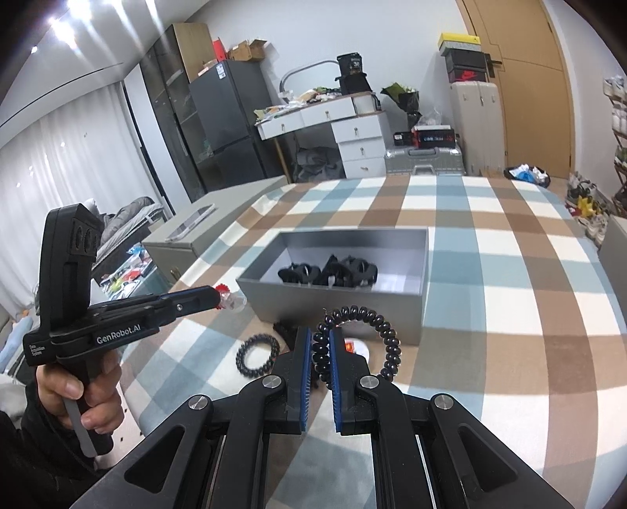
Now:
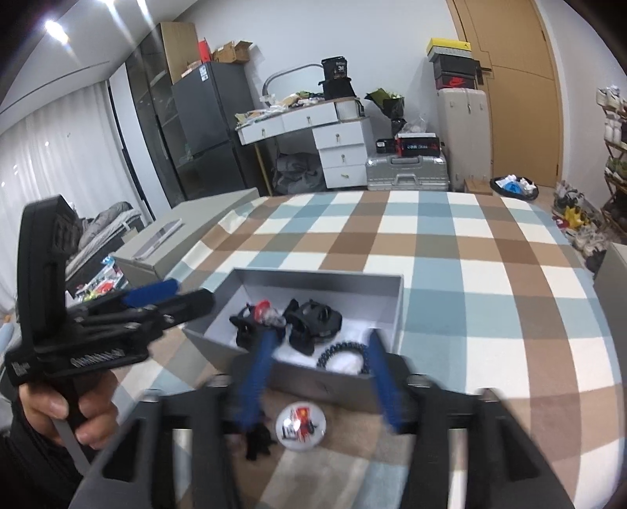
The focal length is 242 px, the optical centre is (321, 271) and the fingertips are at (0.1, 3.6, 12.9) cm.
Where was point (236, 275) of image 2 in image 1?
[281, 239]
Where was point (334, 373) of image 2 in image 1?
[379, 295]
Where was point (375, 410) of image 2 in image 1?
[411, 338]
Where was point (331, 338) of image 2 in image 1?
[369, 287]
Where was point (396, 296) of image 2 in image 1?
[423, 249]
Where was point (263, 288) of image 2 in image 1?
[305, 250]
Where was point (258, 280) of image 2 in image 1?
[301, 243]
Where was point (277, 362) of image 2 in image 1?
[329, 291]
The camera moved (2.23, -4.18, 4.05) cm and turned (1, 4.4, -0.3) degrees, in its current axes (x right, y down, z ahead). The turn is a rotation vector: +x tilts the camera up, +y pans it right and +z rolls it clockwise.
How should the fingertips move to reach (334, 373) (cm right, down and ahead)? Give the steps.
Same point in image 1: (379, 295)
Lens distortion: too large to triangulate
Estimated depth ≈ 13.6 cm
Right of the camera ≈ 0.8 cm
Down from the camera ≈ 6.1 cm
From the fingertips = (right, down, depth) − fingertips = (0.8, 6.1, 13.6) − (0.1, 3.6, 12.9) = (0.7, 2.5, 0.7) cm
Is that point where the fingertips would close? no
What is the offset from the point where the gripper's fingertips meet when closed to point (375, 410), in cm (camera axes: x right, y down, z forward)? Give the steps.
Same point in image 1: (411, 338)
Lens distortion: too large to triangulate
Estimated depth ≈ 15.7 cm
Right of the camera ≈ 4.0 cm
Down from the camera ≈ 10.4 cm
From the fingertips = (right, down, depth) − fingertips = (4.0, 10.4, 15.7) − (0.1, 3.6, 12.9) = (3.9, 6.8, 2.8) cm
Is that point where the fingertips would close? no
